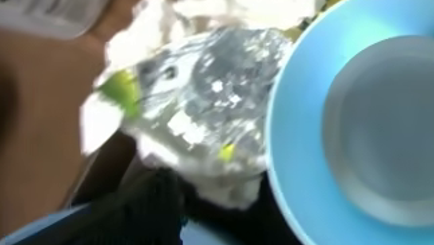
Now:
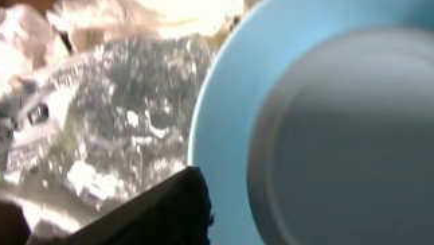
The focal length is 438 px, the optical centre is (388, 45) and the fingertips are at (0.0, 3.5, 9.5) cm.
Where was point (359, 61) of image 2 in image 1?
[398, 60]
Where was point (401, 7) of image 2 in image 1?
[430, 24]
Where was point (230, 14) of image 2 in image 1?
[302, 15]
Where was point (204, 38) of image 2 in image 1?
[279, 31]
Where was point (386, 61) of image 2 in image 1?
[415, 61]
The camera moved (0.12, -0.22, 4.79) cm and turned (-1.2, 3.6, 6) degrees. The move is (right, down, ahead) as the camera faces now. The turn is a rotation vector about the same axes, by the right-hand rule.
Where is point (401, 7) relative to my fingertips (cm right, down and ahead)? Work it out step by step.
Same point in image 1: (430, 24)
Lens distortion: small
With the camera's turn undone = (430, 24) rotated by (1.2, -3.6, -6) degrees = (400, 12)
Disparity in y = 12 - 7 = 5 px, too small to triangulate
Estimated depth ≈ 14.5 cm
Right of the camera = (x - centre x) * depth / focal length = (401 - 388) * 14.5 / 438 = 0.4 cm
Down from the camera = (y - centre y) * depth / focal length = (7 - 45) * 14.5 / 438 = -1.3 cm
Offset = (right, down, depth) - fingertips = (0.4, -1.3, 14.5) - (0.0, 3.5, 9.5) = (0.4, -4.8, 5.0) cm
Between the fingers? no
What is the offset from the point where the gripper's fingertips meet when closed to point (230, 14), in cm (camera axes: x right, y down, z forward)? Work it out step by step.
Same point in image 1: (302, 15)
Lens distortion: small
With the camera's turn undone = (302, 15) rotated by (1.2, -3.6, -6) degrees = (270, 16)
Disparity in x = 270 - 230 = 40 px
Pixels from centre = 270 - 388 = -118 px
Depth = (focal length * move right - pixels from centre * move ahead) / disparity = (438 * 0.12 - (-118) * 4.79) / 40 = (52.56 - (-565.22)) / 40 = 617.78 / 40 = 15.4 cm
Right of the camera = (x - centre x) * depth / focal length = (230 - 388) * 15.4 / 438 = -5.6 cm
Down from the camera = (y - centre y) * depth / focal length = (14 - 45) * 15.4 / 438 = -1.1 cm
Offset = (right, down, depth) - fingertips = (-5.6, -1.1, 15.4) - (0.0, 3.5, 9.5) = (-5.6, -4.6, 5.9) cm
Between the fingers? no
